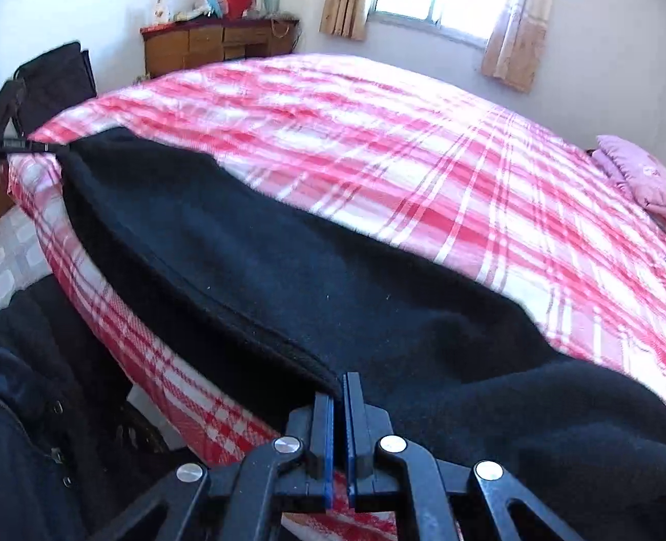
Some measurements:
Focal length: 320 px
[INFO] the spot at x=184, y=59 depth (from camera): 59.6 in
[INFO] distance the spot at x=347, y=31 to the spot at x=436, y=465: 106.1 in
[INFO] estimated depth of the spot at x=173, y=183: 10.5 in
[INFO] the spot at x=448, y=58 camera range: 70.6 in
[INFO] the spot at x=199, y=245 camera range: 8.1 in
